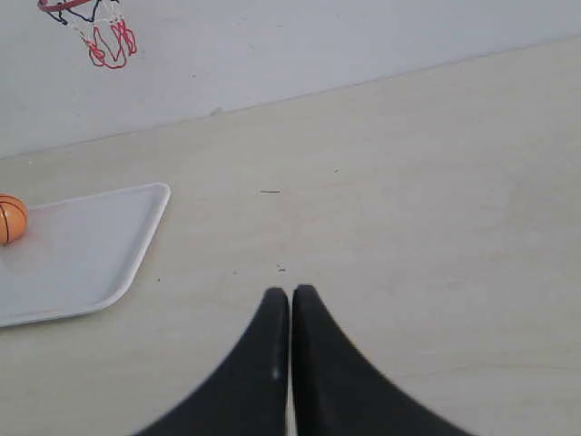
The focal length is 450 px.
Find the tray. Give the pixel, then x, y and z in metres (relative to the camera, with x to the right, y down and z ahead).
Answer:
(82,254), at (-0.202, 0.054, 0.440)

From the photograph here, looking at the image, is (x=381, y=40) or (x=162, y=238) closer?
(x=162, y=238)

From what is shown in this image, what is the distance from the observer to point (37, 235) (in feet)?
1.610

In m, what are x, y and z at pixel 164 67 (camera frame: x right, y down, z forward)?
(-0.171, -0.181, 0.618)

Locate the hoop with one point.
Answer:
(92, 22)

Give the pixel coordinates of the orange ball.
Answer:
(10, 220)

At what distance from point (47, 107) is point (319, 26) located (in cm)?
40.7

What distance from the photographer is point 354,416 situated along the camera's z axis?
0.207ft

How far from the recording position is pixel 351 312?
30.4cm

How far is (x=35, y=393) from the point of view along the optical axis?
12.34 inches

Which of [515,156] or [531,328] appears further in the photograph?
[515,156]

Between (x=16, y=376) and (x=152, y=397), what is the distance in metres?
0.122

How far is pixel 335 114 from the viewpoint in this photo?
1.851 feet

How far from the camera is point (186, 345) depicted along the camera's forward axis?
1.035ft

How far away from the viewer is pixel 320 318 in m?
0.100

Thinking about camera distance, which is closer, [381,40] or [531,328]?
[531,328]

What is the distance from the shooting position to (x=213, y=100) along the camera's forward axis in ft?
2.108

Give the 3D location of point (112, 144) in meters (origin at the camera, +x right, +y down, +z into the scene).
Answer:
(-0.258, -0.080, 0.656)

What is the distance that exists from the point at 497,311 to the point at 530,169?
162 mm

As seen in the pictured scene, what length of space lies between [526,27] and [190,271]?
515mm
